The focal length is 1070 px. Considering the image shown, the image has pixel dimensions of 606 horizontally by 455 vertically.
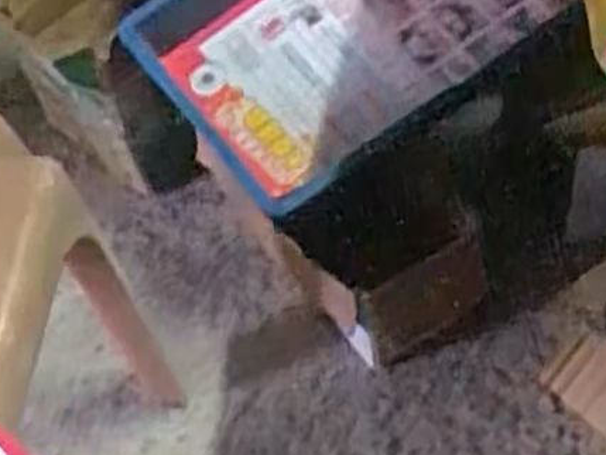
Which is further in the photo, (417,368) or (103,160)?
(103,160)

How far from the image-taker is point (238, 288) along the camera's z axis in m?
1.156

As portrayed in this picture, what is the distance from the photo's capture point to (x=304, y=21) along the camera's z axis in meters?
1.070

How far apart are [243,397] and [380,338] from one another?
0.145m

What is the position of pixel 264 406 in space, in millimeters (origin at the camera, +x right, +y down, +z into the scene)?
(-36, 173, 1048)

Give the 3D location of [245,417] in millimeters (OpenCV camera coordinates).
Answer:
(-56, 183, 1048)

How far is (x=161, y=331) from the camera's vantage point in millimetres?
1203

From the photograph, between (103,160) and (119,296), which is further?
(103,160)

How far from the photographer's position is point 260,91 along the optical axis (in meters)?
1.104

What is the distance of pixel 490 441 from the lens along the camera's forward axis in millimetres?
1003

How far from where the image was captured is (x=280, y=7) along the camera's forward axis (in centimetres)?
108.7

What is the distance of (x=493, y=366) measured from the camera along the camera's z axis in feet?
3.422

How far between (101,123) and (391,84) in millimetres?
311

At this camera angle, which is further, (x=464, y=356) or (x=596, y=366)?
(x=464, y=356)

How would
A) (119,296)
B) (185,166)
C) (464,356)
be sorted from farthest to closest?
(185,166), (464,356), (119,296)

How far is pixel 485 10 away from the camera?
3.482 feet

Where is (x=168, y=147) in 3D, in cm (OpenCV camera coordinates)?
(-14.0, -8.4, 111.7)

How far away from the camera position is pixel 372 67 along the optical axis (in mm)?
1042

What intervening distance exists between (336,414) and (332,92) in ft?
1.054

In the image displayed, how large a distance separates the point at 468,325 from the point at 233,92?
0.326 metres

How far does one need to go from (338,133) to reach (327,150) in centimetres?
2.1

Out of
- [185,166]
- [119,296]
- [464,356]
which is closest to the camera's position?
[119,296]

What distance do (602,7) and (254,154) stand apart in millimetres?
474
